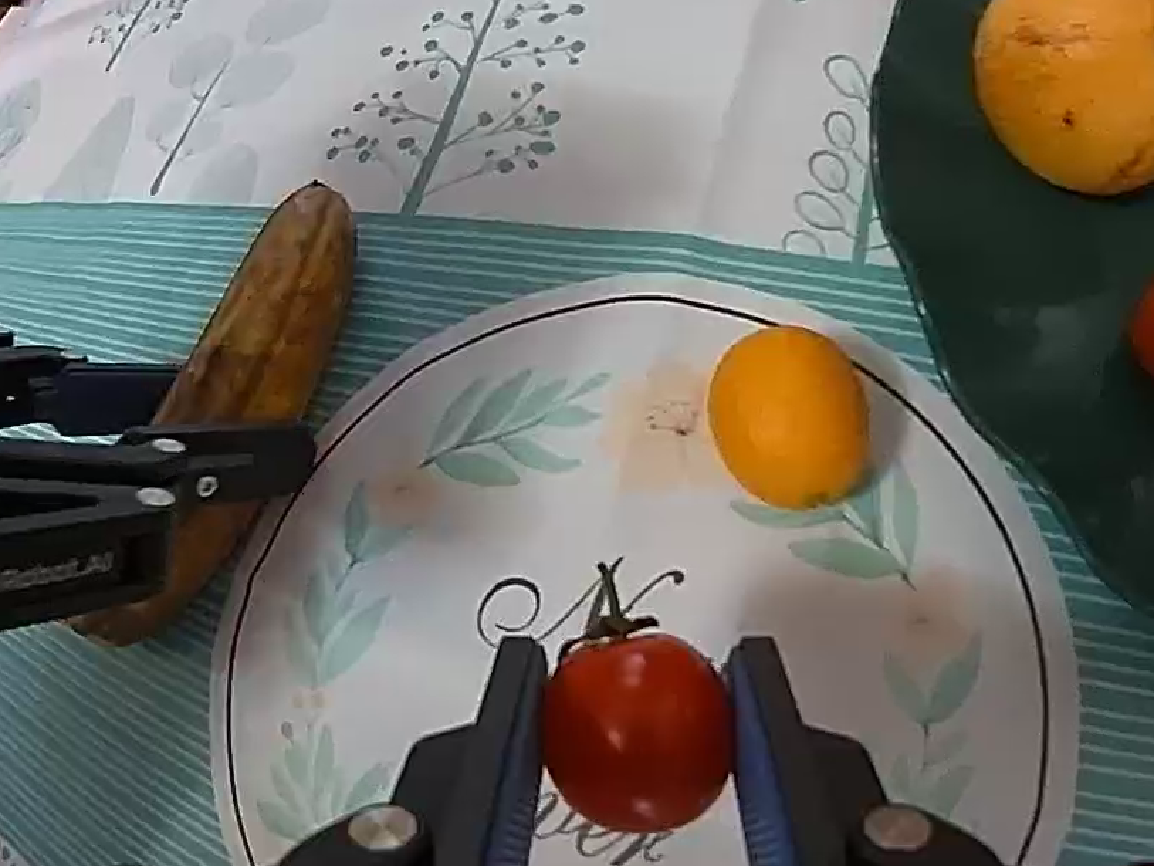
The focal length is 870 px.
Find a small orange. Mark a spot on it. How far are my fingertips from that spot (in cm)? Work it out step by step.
Where the fingertips would meet: at (642, 674), depth ~ 12.9 cm
Small orange: at (791, 419), depth ~ 16.0 cm
Forward = object depth - fingertip depth = 16.0 - 12.9 = 3.1 cm
Right of the fingertips ~ 2.8 cm
Down from the fingertips ~ -3.9 cm
Distance = sqrt(forward**2 + right**2 + down**2) = sqrt(3.1**2 + 2.8**2 + (-3.9)**2) = 5.7 cm
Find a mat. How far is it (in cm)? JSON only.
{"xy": [464, 481], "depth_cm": 20.4}
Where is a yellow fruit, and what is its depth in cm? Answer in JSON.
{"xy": [1089, 73], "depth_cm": 14.2}
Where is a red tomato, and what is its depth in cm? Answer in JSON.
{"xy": [638, 724], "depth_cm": 10.6}
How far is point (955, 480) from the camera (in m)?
0.173
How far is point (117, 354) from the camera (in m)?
0.259
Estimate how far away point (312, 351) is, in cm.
21.3
